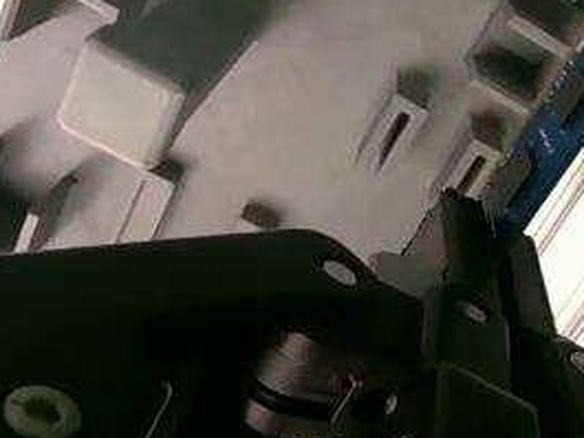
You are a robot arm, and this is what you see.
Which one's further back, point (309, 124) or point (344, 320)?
point (309, 124)

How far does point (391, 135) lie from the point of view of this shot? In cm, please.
36.3

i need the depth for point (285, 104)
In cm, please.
37.6

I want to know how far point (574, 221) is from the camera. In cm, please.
38.4

